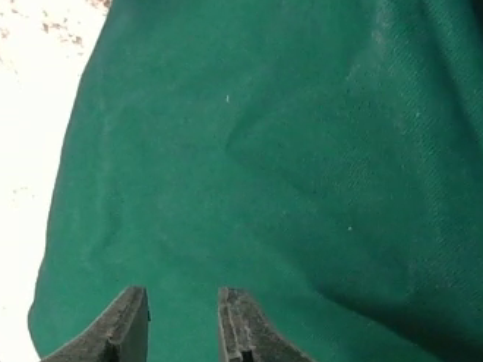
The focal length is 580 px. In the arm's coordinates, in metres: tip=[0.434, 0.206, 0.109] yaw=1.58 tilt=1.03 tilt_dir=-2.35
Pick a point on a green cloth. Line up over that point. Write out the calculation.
Green cloth: pixel (376, 98)
Going straight down, the gripper lands at: (278, 267)
Gap right in the image ≈ 0.034 m
Gap up in the image ≈ 0.050 m
Image right, in the arm's axes = (cos(yaw), sin(yaw)) = (cos(1.58), sin(1.58)) = (-0.009, 1.000)
Image up, in the arm's axes = (-sin(yaw), cos(yaw)) = (-1.000, -0.009)
Move = gap right × image right + gap up × image up = 0.034 × (-0.009, 1.000) + 0.050 × (-1.000, -0.009) = (-0.050, 0.034) m
Goal = tip + move = (0.434, 0.206) + (-0.050, 0.034) = (0.384, 0.240) m
Distance to move = √((-0.050)² + 0.034²) = 0.060 m
Lined up before moving (within 0.02 m)? 0.060 ≥ 0.02, so no
